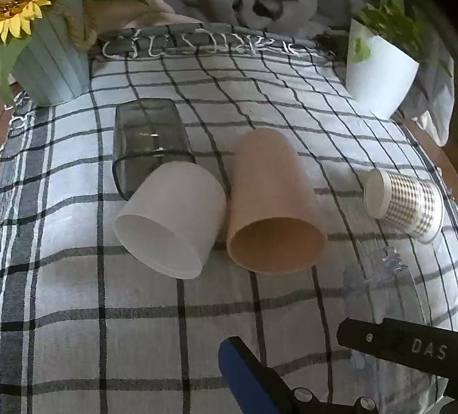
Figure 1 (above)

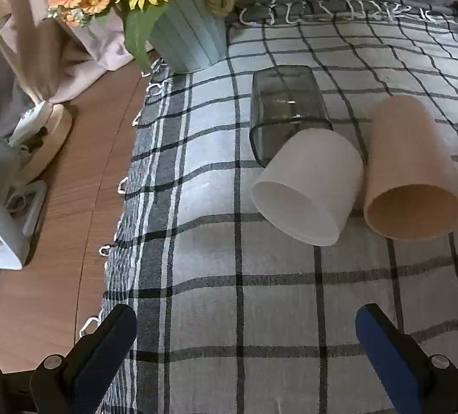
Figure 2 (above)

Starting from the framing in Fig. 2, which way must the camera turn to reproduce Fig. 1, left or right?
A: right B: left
A
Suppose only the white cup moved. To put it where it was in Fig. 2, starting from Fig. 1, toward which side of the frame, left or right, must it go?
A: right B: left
A
